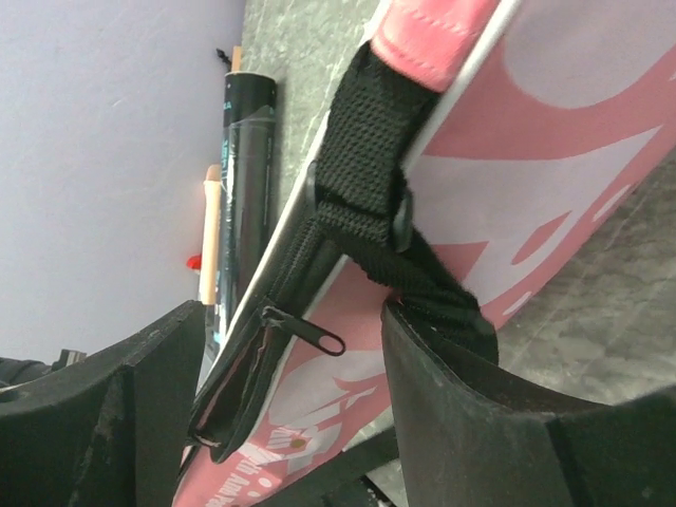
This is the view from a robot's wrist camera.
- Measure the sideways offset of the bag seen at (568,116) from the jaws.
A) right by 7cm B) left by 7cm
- A
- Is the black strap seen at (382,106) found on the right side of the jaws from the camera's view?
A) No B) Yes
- B
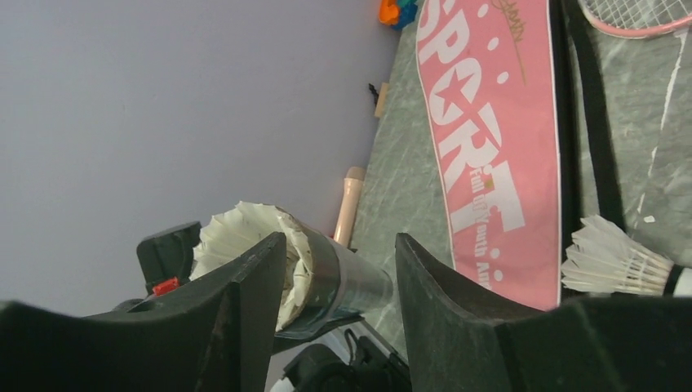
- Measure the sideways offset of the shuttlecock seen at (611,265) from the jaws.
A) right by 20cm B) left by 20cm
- A
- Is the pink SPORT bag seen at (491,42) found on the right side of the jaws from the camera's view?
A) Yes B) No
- A
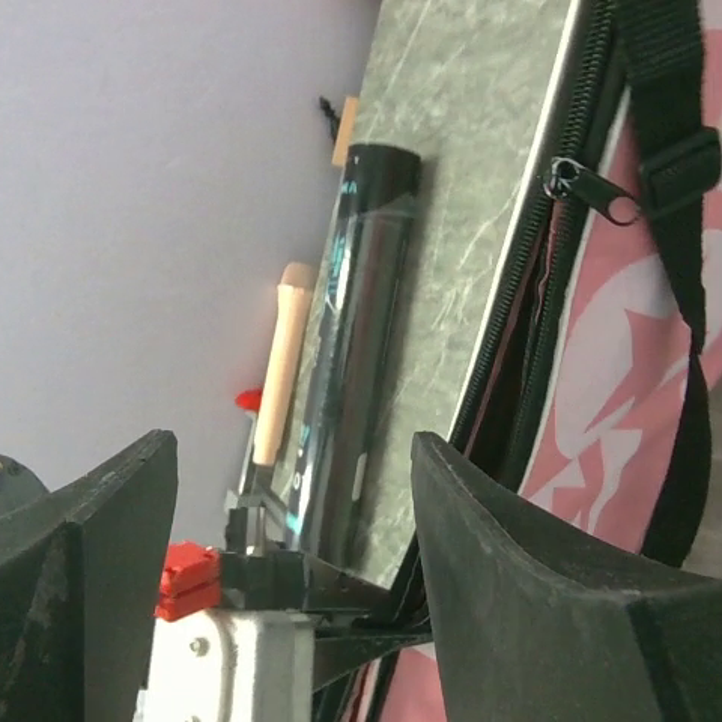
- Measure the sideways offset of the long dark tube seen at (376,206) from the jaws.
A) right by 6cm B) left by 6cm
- A
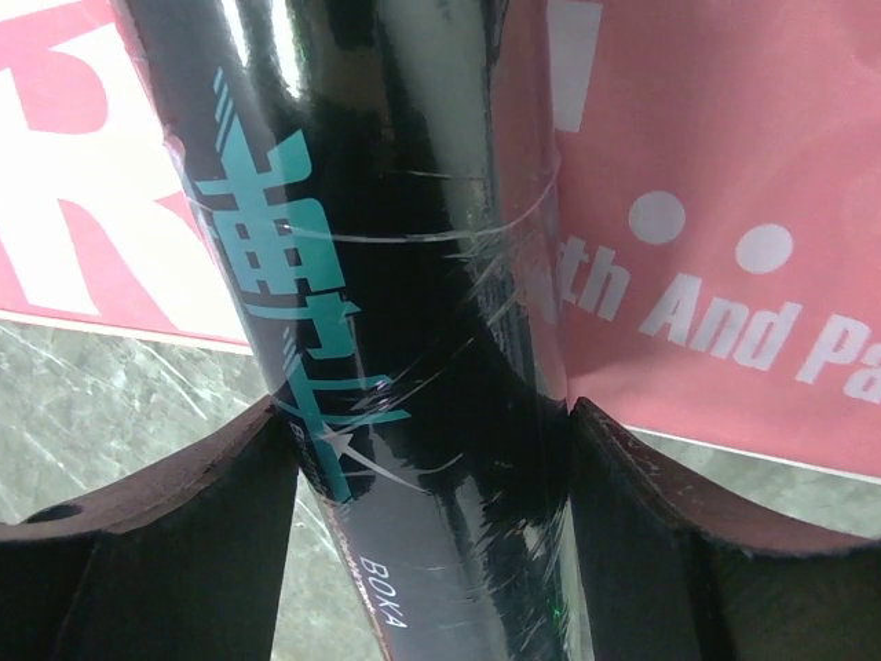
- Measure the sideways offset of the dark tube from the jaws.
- Left by 1cm
